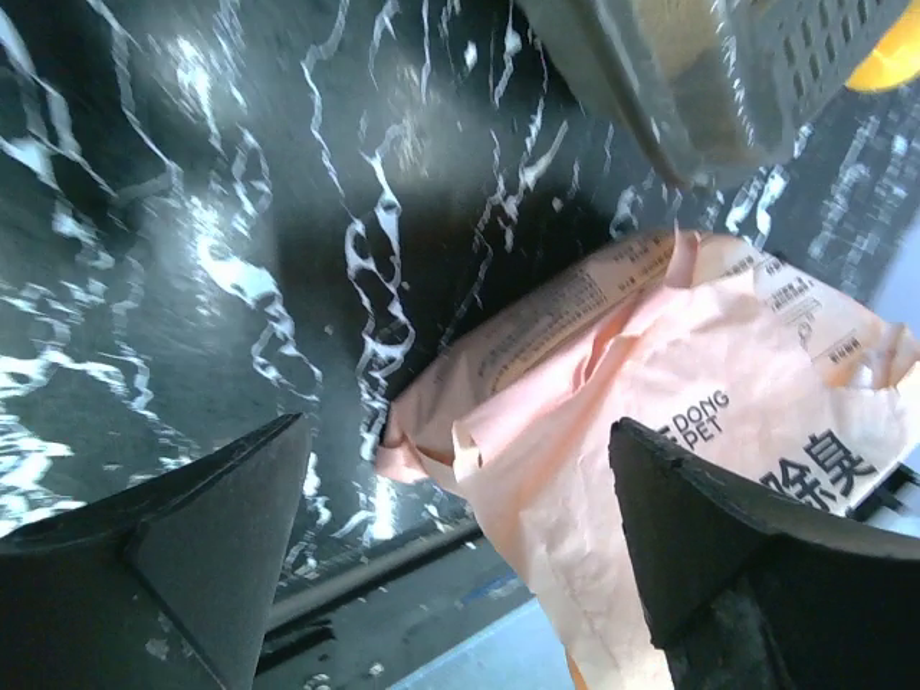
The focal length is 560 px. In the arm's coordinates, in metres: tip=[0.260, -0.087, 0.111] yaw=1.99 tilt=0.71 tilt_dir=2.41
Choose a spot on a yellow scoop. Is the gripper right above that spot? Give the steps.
Yellow scoop: pixel (893, 63)
Where the gripper would land: (291, 279)
Offset right in the image ~ 0.402 m
Offset up in the image ~ 0.053 m
Image right, in the arm's axes = (cos(yaw), sin(yaw)) = (cos(1.99), sin(1.99)) = (-0.407, 0.913)
Image up, in the arm's axes = (-sin(yaw), cos(yaw)) = (-0.913, -0.407)
Move = offset right * image right + offset up * image up = 0.402 * (-0.407, 0.913) + 0.053 * (-0.913, -0.407) = (-0.212, 0.345) m
Goal = tip + move = (0.260, -0.087) + (-0.212, 0.345) = (0.048, 0.258) m
Distance to move = sqrt((-0.212)**2 + 0.345**2) = 0.405 m
Lined up (within 0.02 m)? 0.405 >= 0.02, so no
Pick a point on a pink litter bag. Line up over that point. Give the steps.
Pink litter bag: pixel (695, 337)
Where the gripper would land: (291, 279)
Offset right in the image ~ 0.135 m
Offset up in the image ~ -0.028 m
Image right, in the arm's axes = (cos(yaw), sin(yaw)) = (cos(1.99), sin(1.99)) = (-0.407, 0.913)
Image up, in the arm's axes = (-sin(yaw), cos(yaw)) = (-0.913, -0.407)
Move = offset right * image right + offset up * image up = 0.135 * (-0.407, 0.913) + (-0.028) * (-0.913, -0.407) = (-0.029, 0.135) m
Goal = tip + move = (0.260, -0.087) + (-0.029, 0.135) = (0.231, 0.048) m
Distance to move = sqrt((-0.029)**2 + 0.135**2) = 0.138 m
Lined up already (within 0.02 m)? 0.138 >= 0.02, so no
